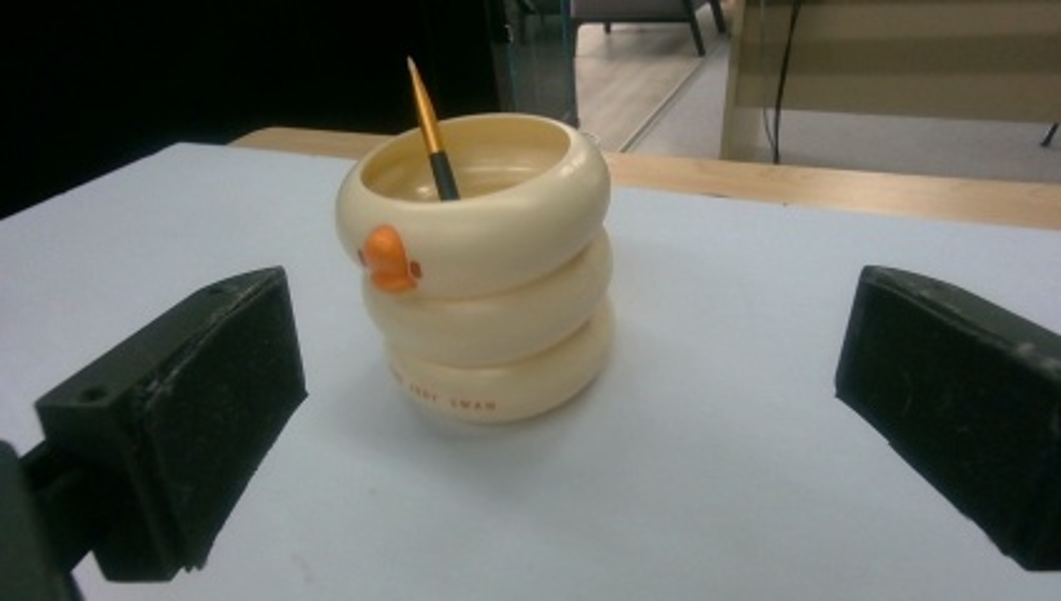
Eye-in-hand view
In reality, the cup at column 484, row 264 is 9.1 centimetres wide.
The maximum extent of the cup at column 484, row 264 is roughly 12.8 centimetres.
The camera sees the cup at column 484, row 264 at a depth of 17.3 centimetres.
